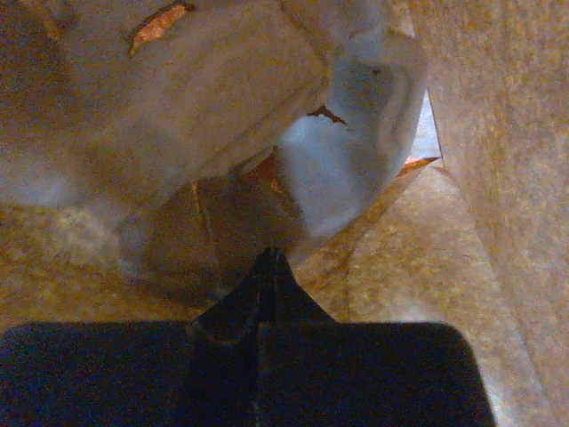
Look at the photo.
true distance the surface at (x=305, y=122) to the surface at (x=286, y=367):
15.0 centimetres
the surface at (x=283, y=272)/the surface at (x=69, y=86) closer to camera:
the surface at (x=283, y=272)
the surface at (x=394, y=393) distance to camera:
3.0 centimetres
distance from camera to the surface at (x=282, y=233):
17.8 centimetres
